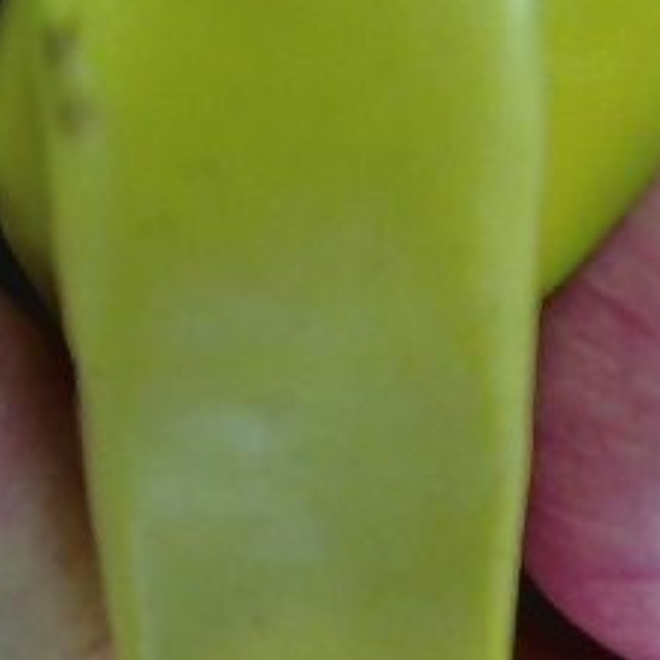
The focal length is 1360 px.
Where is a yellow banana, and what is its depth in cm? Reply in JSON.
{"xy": [290, 54], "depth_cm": 8.0}
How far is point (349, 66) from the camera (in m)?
0.08
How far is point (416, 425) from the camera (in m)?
0.10
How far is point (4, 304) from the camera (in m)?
0.15
